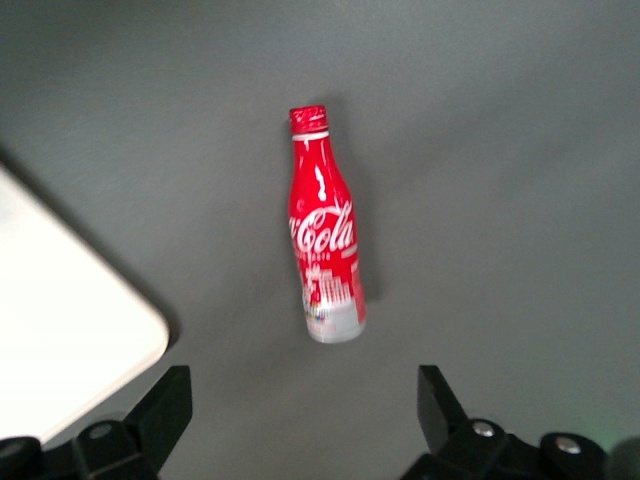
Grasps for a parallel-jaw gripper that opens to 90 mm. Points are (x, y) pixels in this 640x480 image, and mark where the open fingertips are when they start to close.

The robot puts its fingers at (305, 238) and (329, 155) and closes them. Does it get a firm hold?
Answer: No

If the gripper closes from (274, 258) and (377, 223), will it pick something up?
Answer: Yes

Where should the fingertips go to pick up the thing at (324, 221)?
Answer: [[277, 233], [367, 219]]

